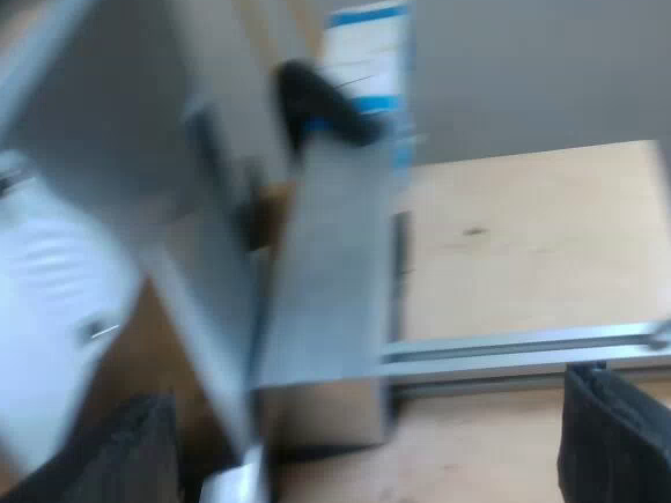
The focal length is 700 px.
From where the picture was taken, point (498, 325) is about 53.8 cm away.
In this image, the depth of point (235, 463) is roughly 43.7 cm.
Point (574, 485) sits 10.4 cm from the camera.
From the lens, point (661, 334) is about 46.0 cm away.
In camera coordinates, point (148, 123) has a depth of 34.7 cm.
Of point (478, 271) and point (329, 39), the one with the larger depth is point (329, 39).
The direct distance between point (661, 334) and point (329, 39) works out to 46.9 cm.
